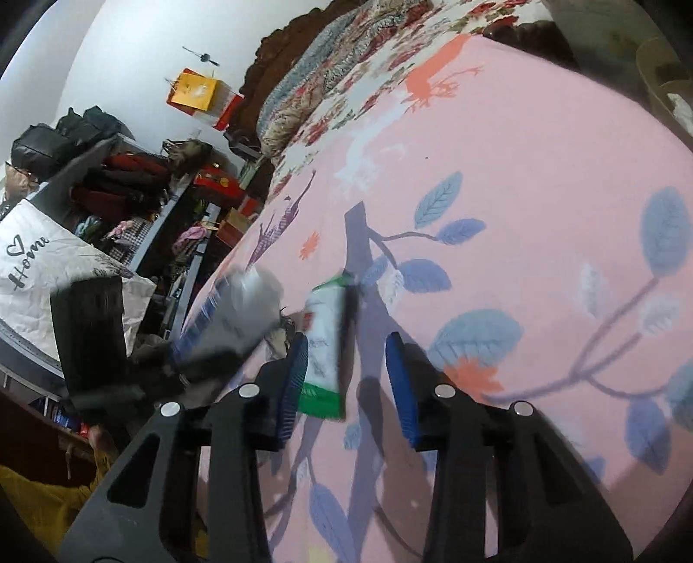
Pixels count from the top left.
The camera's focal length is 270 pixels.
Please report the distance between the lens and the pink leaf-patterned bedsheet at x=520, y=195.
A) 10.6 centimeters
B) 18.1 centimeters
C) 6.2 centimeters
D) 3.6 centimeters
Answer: A
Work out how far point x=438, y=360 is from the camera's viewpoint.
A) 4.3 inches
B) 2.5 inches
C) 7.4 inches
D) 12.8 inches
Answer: A
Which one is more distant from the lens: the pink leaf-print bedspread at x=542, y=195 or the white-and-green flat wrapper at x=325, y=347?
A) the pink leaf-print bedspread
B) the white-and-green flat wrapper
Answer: B
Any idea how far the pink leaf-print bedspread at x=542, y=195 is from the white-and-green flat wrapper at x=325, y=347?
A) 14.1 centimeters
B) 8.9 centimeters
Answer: A
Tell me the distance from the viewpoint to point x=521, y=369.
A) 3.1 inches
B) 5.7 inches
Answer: A
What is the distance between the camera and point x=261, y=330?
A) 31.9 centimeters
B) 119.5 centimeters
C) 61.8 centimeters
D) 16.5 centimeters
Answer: D
